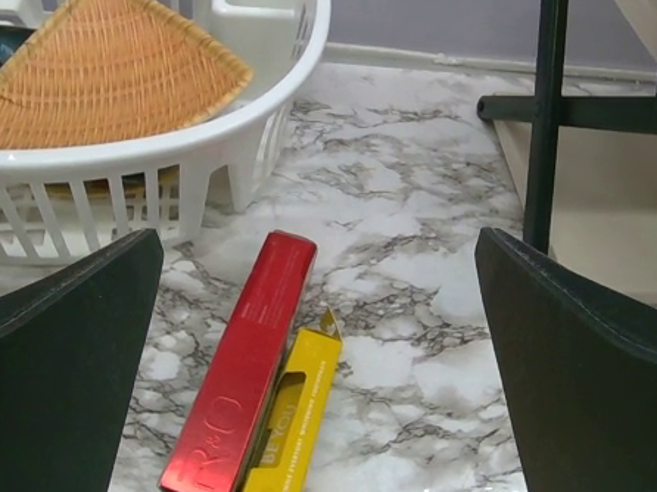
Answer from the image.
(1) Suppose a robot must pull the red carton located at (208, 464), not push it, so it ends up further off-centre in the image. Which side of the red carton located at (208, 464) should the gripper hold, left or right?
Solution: Left
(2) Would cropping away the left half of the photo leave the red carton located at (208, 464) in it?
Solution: No
